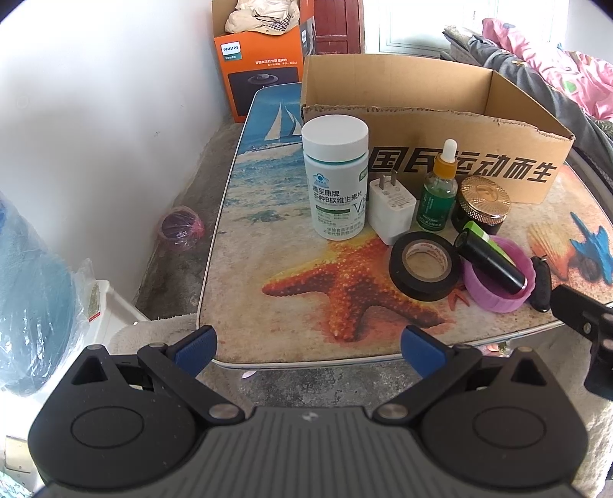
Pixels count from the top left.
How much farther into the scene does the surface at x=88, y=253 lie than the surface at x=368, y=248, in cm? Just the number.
35.9
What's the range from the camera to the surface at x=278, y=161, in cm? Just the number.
36.3
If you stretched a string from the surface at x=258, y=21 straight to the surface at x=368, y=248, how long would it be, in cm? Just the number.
130.6
